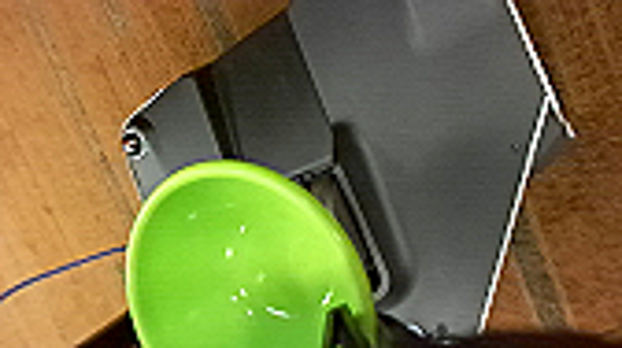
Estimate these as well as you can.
Query: How far does the camera sit from the yellow-green bowl at column 246, row 261?
Result: Around 0.158 meters.
Query: Can you see whether the surface at column 601, row 68 or the surface at column 27, row 72 is farther from the camera?
Result: The surface at column 27, row 72.
Query: what is distance of the surface at column 75, row 235 to the camera
Result: Around 1.317 meters.
Query: Please tell me the depth of the surface at column 309, row 227 as seen from the camera.
Result: Around 0.139 meters.
